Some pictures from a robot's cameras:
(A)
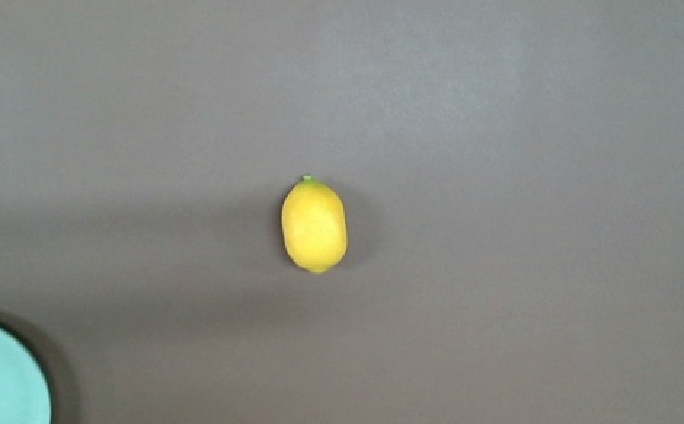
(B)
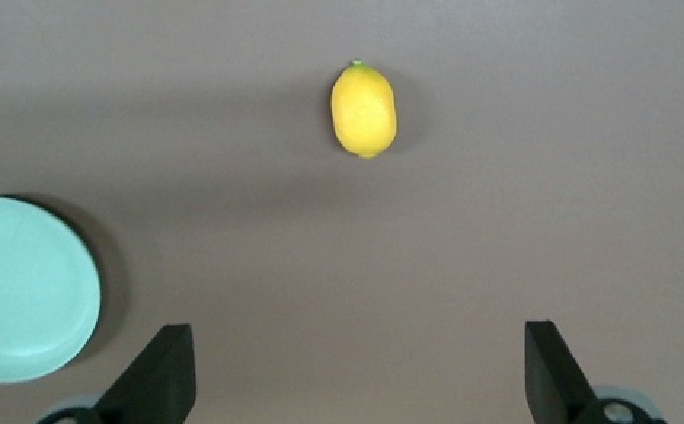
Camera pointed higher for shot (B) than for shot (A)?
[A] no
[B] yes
A
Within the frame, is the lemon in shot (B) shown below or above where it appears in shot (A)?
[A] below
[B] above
B
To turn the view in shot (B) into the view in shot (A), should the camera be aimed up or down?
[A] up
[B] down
A
